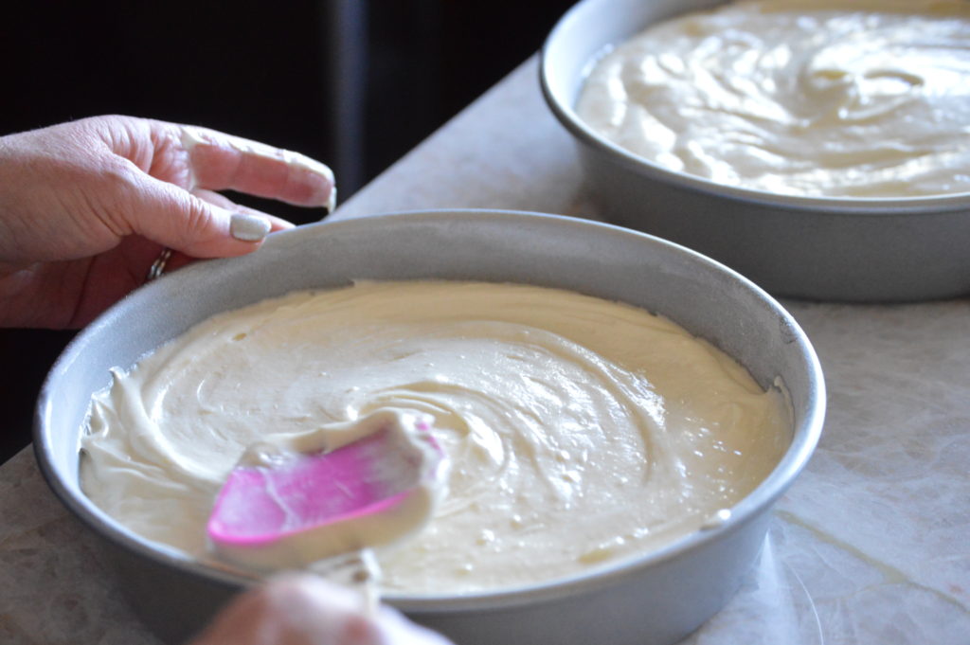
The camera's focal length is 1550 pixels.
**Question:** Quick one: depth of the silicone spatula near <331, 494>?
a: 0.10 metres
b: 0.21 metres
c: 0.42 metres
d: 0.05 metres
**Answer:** c

